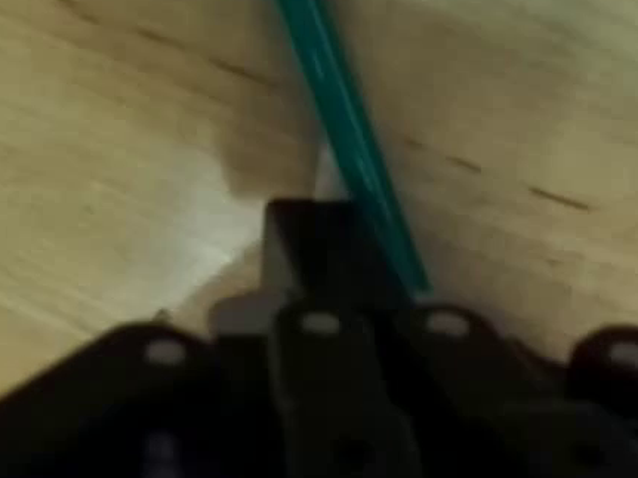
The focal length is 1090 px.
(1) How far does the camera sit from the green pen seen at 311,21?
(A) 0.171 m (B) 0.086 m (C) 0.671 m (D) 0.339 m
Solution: (A)
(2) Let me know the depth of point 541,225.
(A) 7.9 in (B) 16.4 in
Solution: (A)
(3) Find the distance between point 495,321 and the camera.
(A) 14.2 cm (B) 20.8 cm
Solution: (B)
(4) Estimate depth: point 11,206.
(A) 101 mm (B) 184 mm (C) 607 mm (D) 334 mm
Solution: (B)
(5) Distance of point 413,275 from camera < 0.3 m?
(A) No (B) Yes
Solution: (B)
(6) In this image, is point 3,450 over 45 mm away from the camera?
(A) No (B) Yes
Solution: (B)
